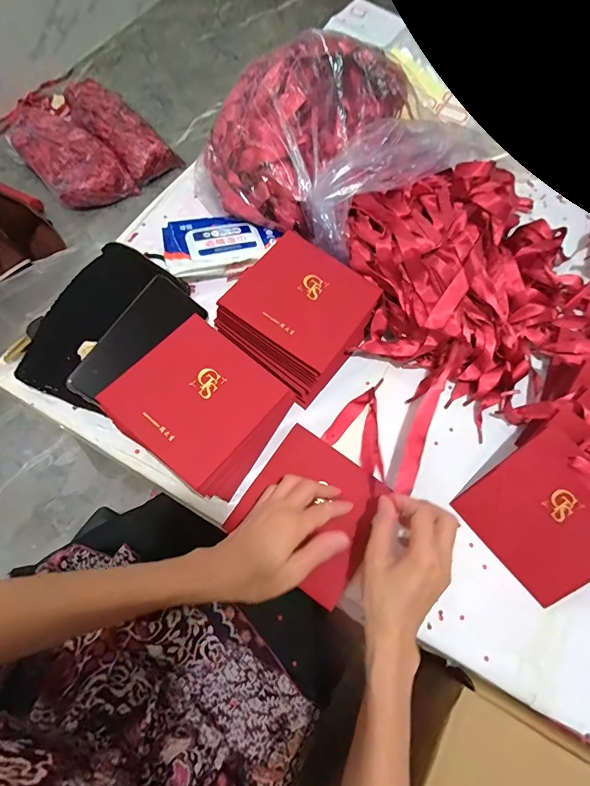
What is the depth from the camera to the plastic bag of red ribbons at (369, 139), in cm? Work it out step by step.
Edges: (226, 212), (428, 71)
True size parallel to the image plane ~ 32.2 cm
Size in the image = sqrt((428 - 226)**2 + (212 - 71)**2) = 246 px
Focal length ~ 400 px
Distance from the camera = focal length * true size / size in the image = 400 * 32.2 / 246 = 52.4 cm
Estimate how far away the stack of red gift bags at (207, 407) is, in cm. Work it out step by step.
Edges: (127, 369), (250, 469)
True size parallel to the image plane ~ 17.4 cm
Size in the image = sqrt((250 - 127)**2 + (469 - 369)**2) = 159 px
Distance from the camera = focal length * true size / size in the image = 400 * 17.4 / 159 = 43.8 cm
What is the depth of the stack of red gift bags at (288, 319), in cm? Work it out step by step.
Edges: (346, 265), (257, 362)
True size parallel to the image plane ~ 15.8 cm
Size in the image = sqrt((346 - 257)**2 + (362 - 265)**2) = 132 px
Distance from the camera = focal length * true size / size in the image = 400 * 15.8 / 132 = 47.9 cm
